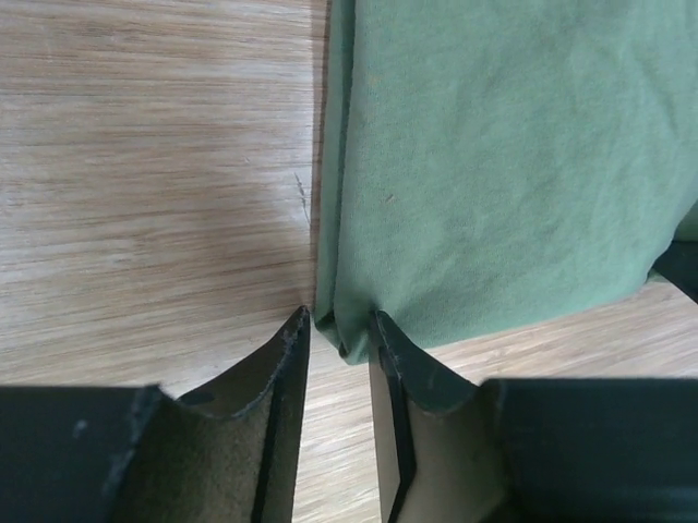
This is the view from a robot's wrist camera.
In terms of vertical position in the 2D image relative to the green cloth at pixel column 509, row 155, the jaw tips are further down.
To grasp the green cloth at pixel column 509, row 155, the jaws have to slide right.
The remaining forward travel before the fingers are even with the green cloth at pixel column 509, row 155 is 1.9 inches.
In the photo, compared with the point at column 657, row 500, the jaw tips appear higher.
